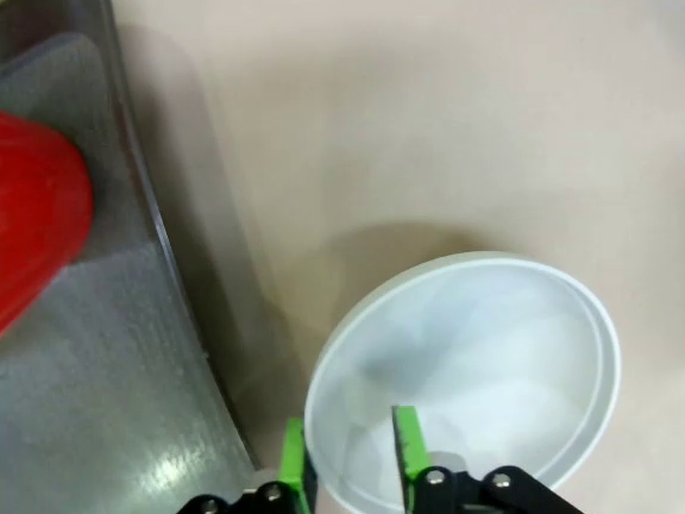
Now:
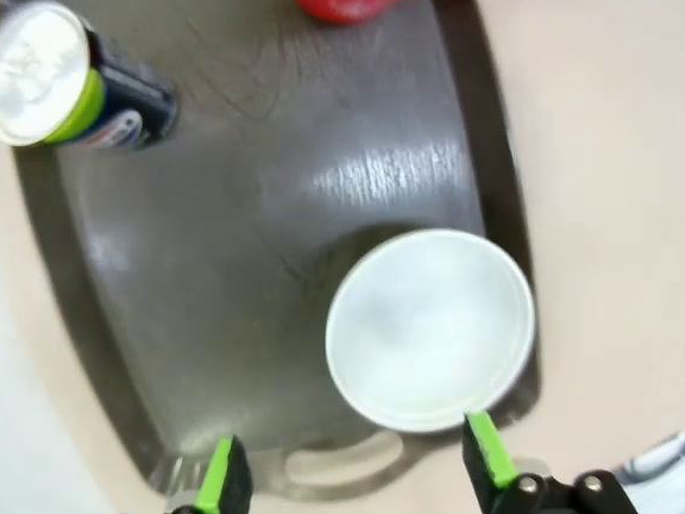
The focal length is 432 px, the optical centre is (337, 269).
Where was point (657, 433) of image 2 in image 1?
out of view
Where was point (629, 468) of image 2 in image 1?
out of view
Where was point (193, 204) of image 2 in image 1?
out of view
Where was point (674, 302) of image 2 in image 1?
out of view
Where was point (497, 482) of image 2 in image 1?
on the gripper
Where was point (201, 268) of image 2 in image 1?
[8, 485]
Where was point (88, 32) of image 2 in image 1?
out of view
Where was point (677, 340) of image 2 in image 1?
out of view
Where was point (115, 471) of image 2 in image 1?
out of view
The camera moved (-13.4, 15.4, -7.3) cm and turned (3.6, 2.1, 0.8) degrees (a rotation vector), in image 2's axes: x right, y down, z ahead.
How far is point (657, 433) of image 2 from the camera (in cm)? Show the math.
In image 1: out of view, so can't triangulate
Estimated depth ≈ 32.4 cm
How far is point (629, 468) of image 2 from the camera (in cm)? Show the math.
In image 1: out of view, so can't triangulate
Estimated depth ≈ 51.2 cm
